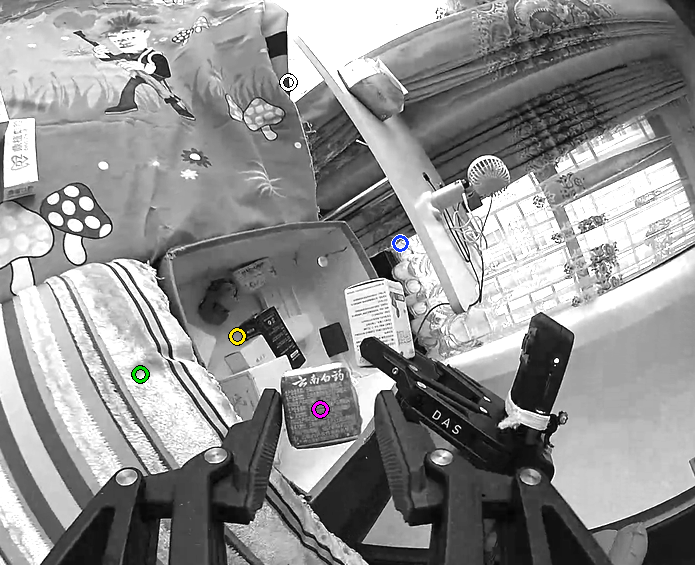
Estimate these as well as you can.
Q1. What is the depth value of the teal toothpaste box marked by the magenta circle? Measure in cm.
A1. ~10.6 cm.

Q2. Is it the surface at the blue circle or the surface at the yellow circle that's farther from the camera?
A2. The surface at the blue circle.

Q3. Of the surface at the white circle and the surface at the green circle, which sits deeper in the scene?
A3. The surface at the white circle.

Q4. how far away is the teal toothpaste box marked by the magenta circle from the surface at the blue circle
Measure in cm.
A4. ~174.2 cm.

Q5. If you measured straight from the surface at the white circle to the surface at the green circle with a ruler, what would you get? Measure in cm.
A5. ~42.0 cm.

